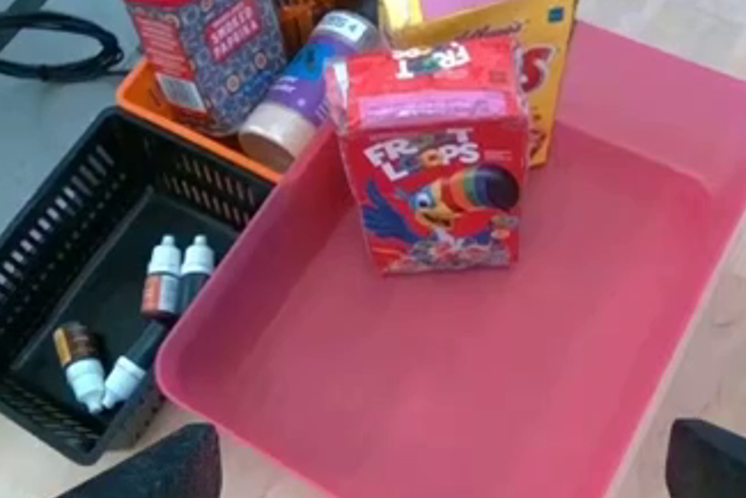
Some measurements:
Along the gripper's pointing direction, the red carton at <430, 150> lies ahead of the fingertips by 19.3 centimeters.
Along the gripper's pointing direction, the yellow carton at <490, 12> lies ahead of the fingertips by 22.3 centimeters.
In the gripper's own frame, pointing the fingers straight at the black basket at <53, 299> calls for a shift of 17.9 centimeters to the left and 7.0 centimeters down.
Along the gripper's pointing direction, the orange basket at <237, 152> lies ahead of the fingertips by 26.8 centimeters.
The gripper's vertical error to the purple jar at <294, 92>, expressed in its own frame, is 3.4 centimeters up.
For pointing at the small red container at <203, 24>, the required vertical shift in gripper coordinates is up.
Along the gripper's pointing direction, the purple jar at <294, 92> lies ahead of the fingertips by 29.7 centimeters.
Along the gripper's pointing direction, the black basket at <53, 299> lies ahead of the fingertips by 27.7 centimeters.
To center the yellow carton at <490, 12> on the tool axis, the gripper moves 3.7 centimeters to the right and 6.9 centimeters up.
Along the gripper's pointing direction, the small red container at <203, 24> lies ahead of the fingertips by 28.6 centimeters.
